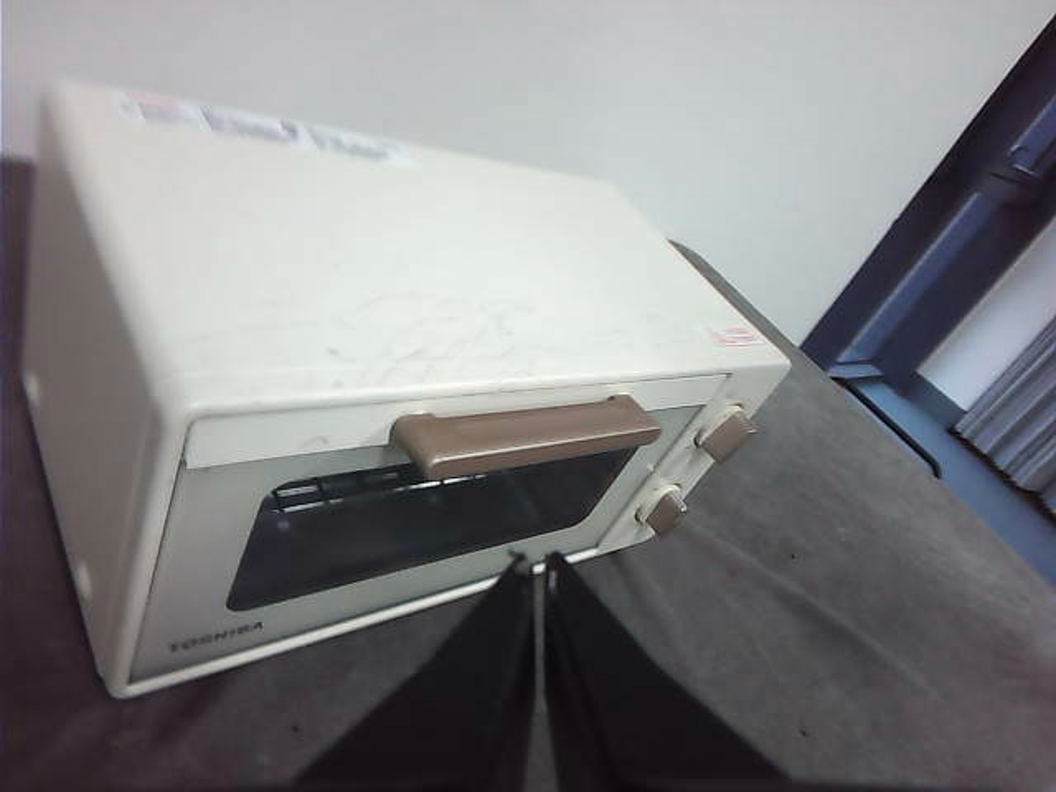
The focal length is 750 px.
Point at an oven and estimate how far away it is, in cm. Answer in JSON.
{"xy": [381, 279], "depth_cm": 32.6}
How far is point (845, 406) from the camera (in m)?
0.995
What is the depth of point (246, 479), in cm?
26.8
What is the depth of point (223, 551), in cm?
29.3
